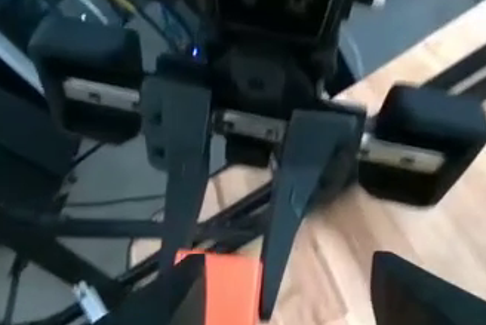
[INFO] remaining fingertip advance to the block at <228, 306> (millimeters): 45
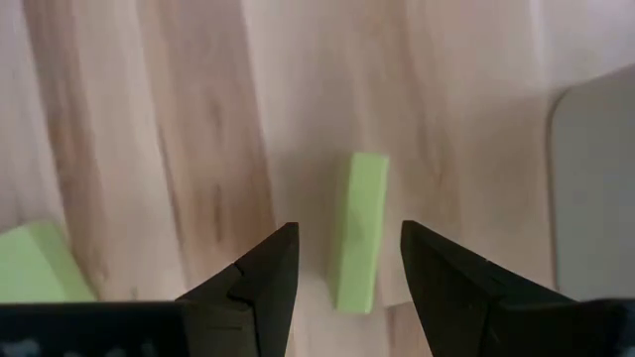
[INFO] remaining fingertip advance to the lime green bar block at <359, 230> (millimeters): 11
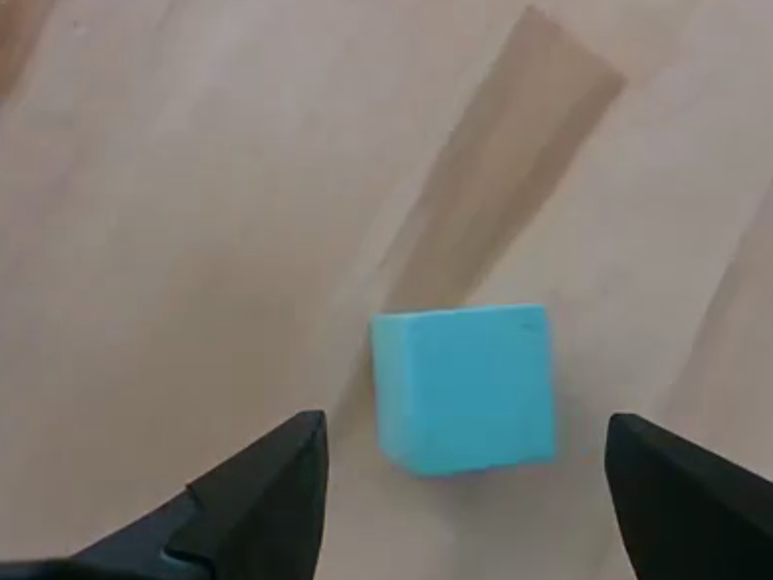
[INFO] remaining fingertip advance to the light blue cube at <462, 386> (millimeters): 16
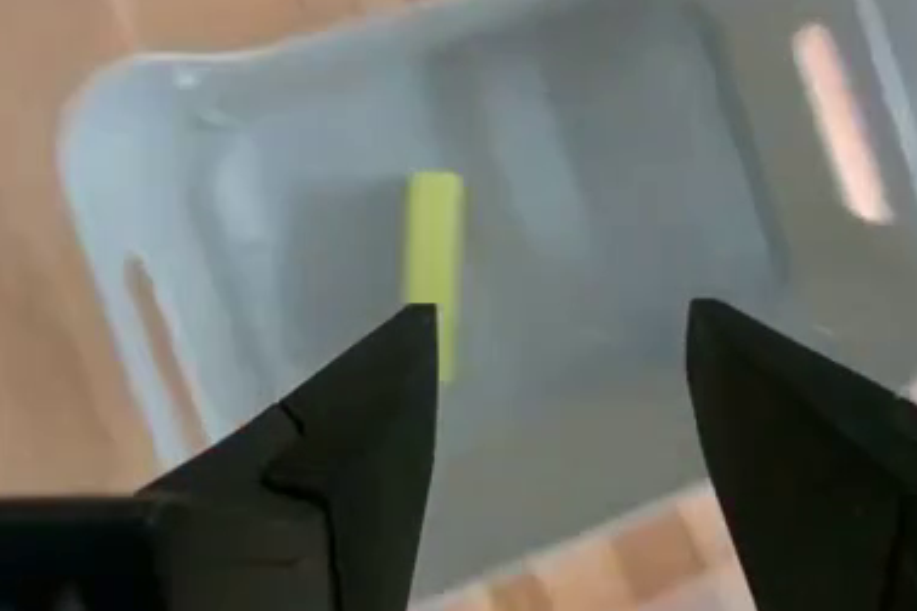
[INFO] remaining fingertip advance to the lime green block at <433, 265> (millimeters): 116
